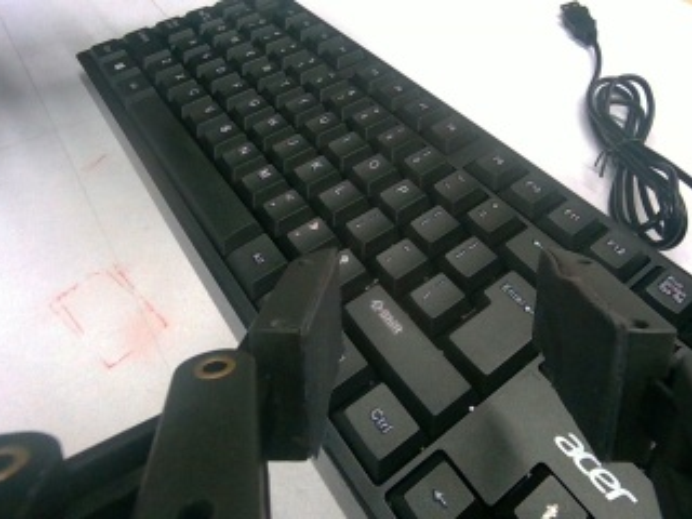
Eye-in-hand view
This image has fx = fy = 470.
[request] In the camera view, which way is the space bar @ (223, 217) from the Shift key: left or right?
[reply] Left
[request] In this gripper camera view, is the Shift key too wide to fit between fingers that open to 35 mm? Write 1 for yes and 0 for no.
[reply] 0
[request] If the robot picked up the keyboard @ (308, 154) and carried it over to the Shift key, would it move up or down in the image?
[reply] Down
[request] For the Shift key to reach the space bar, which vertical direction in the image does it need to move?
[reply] Up
